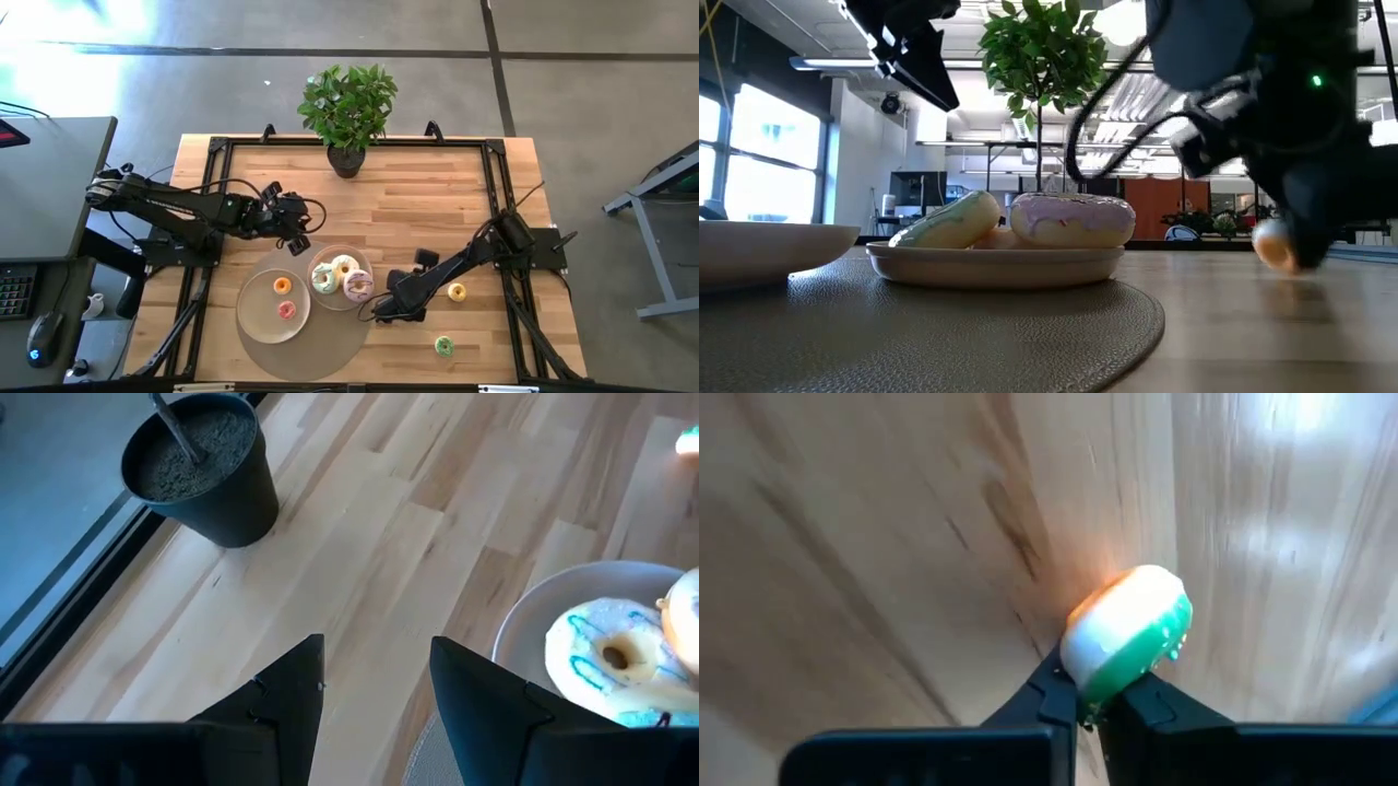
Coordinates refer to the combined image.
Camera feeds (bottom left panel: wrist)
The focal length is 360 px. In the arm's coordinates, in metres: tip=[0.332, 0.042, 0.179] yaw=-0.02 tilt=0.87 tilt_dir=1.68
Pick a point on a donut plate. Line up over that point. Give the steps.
Donut plate: pixel (513, 629)
Going straight down, the gripper lands at: (403, 733)
Error right in the picture ≈ 0.092 m
Error up in the picture ≈ 0.072 m
Picture right, in the arm's axes = (cos(yaw), sin(yaw)) = (cos(-0.02), sin(-0.02)) = (1.000, -0.020)
Picture up, in the arm's axes = (-sin(yaw), cos(yaw)) = (0.020, 1.000)
Move = error right × picture right + error up × picture up = 0.092 × (1.000, -0.020) + 0.072 × (0.020, 1.000) = (0.093, 0.070) m
Target = tip + move = (0.332, 0.042) + (0.093, 0.070) = (0.425, 0.112) m
Length of the move = √(0.093² + 0.070²) = 0.116 m
Already lined up (within 0.02 m)? 0.116 ≥ 0.02, so no
